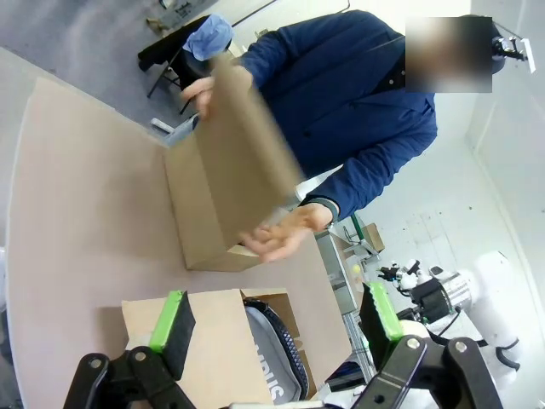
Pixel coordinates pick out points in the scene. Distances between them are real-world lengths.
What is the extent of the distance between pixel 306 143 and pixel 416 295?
484 millimetres

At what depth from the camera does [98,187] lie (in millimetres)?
403

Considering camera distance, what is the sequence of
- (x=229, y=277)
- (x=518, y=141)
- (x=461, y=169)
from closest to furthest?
(x=229, y=277), (x=518, y=141), (x=461, y=169)

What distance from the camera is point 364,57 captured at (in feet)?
2.287

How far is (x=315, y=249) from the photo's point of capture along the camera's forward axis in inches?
48.88

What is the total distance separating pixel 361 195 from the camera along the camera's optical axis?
2.326 ft

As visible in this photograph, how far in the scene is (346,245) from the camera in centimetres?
225.2

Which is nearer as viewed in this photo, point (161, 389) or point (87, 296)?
point (161, 389)

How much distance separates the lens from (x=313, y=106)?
0.772 m

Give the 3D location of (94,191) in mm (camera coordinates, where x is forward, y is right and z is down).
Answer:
(393, -256, -25)

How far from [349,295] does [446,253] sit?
171.9cm

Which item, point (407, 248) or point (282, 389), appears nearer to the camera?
point (282, 389)

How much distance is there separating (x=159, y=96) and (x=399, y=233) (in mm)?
2879

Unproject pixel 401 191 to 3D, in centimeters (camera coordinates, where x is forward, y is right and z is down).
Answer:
(349.4, 155.1, -21.4)

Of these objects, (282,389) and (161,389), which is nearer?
(161,389)

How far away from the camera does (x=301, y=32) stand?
72.5 cm

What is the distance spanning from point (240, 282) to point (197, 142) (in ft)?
0.997

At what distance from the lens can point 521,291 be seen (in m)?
2.463

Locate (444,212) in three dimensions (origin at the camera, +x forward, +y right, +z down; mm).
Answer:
(3169, 1966, 40)

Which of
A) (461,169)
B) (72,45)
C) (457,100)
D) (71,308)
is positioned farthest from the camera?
(461,169)

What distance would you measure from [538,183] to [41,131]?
3.239 meters

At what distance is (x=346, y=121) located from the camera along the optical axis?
77.1 cm

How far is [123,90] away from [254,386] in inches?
74.87
